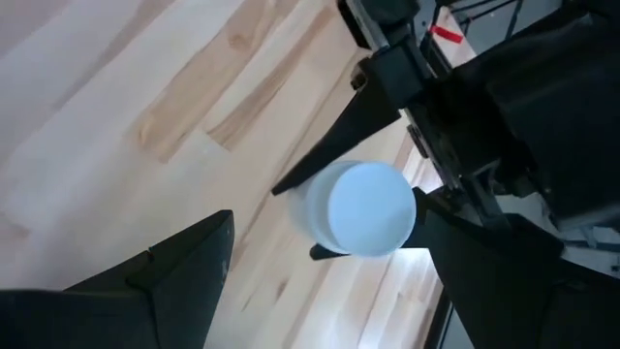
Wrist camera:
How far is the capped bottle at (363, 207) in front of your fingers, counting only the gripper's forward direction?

8 millimeters

